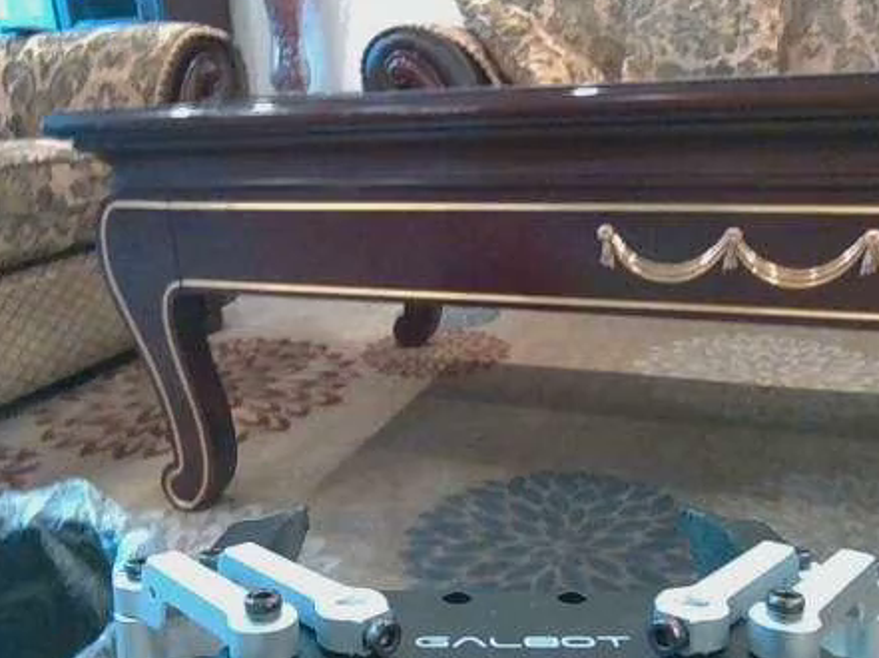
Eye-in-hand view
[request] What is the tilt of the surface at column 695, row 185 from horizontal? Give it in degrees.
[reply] 85 deg
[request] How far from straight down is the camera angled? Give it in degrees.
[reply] 73 deg
